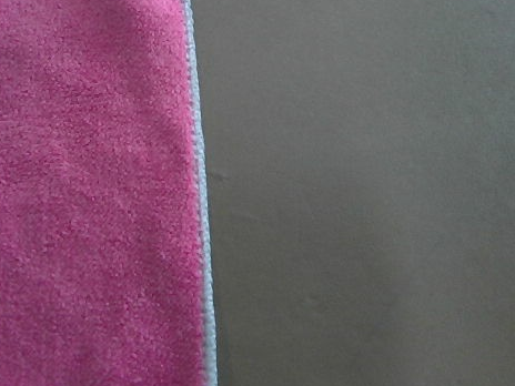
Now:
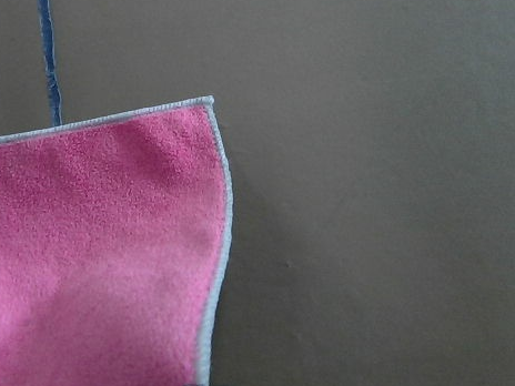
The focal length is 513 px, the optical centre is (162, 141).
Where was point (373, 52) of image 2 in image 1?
[443, 74]
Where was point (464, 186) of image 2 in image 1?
out of view
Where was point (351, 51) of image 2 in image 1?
[411, 71]
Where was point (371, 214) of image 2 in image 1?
[438, 321]
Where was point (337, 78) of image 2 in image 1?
[391, 109]
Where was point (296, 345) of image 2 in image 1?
out of view
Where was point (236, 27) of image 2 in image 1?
[244, 26]
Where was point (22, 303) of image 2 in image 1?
out of view
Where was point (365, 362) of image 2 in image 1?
out of view
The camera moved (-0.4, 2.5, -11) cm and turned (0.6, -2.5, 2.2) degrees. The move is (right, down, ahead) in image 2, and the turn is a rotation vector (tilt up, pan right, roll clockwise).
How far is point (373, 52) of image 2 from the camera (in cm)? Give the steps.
Same point in image 1: (443, 74)
Lens distortion: small
With the camera's turn undone = (443, 74) rotated by (-0.6, 2.5, -2.2) degrees = (470, 66)
Shift in x = 470 - 373 = 97 px
Pixels from centre = 470 - 162 = 308 px
Depth = (focal length × move right - pixels from centre × move ahead) / shift = (513 × (-0.4) - 308 × (-11)) / 97 = (-205.2 - (-3388)) / 97 = 3182.8 / 97 = 32.8 cm
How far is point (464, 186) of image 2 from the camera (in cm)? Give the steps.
Same point in image 1: out of view, so can't triangulate
Depth by eye ≈ 30.3 cm
